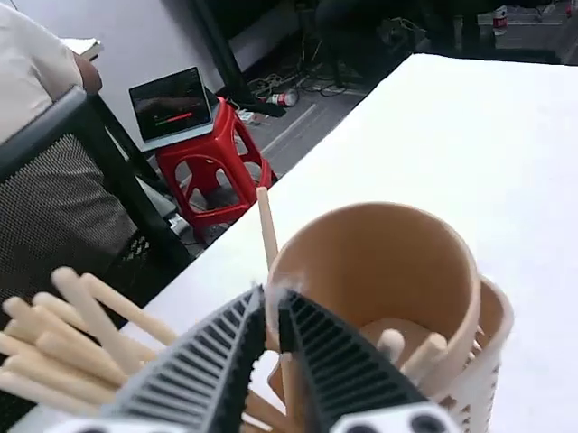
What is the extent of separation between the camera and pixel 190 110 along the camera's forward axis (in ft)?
4.250

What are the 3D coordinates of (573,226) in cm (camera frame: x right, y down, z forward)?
(22.9, 0.8, 33.0)

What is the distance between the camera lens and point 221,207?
1.613 meters

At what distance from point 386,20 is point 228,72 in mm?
863

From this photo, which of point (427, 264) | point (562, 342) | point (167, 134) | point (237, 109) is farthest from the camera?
point (237, 109)

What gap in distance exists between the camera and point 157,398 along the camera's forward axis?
8.4 cm

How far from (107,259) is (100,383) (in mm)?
548

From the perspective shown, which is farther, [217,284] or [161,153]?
[161,153]

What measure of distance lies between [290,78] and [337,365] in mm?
2322

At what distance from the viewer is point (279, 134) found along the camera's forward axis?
193.2 cm

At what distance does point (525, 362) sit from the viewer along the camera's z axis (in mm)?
275

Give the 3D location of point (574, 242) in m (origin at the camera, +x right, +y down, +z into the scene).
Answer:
(0.224, 0.019, 0.320)

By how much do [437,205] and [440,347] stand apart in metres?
0.303

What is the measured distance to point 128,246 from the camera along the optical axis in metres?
0.677

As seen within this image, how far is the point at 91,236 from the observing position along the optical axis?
24.04 inches

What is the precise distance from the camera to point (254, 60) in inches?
91.33

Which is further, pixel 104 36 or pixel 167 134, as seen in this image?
pixel 104 36
